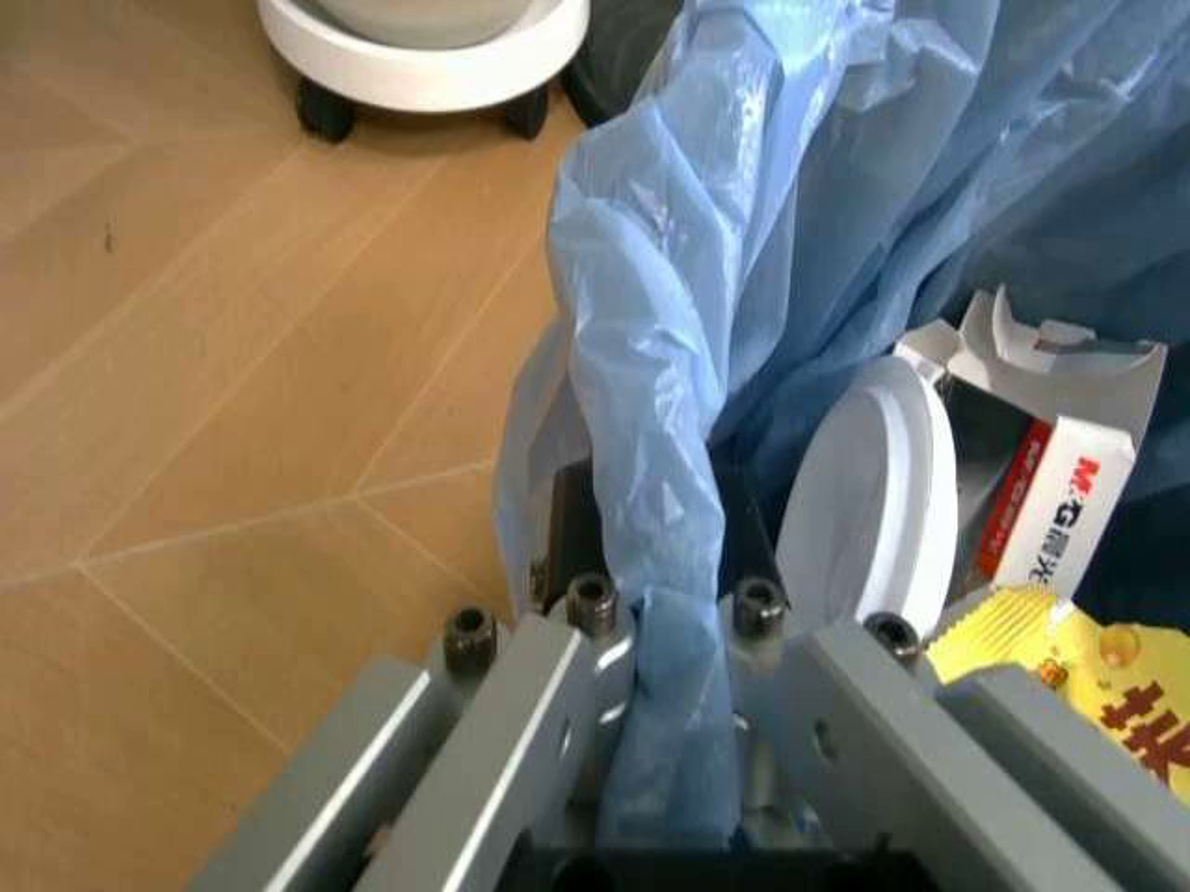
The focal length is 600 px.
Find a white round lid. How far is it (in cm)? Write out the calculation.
Position in the image: (869, 528)
Endpoints: (792, 490), (955, 501)
Apparent span = √((955 − 792)² + (501 − 490)²) = 163 px
True span ≈ 4.3 cm
Distance = focal length × true span ÷ apparent span = 600 × 4.3 ÷ 163 = 15.8 cm
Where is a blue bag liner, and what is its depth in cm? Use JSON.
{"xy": [824, 168], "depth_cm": 15.8}
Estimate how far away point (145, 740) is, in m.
0.41
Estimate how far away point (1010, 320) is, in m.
0.18
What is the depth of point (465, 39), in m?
0.63
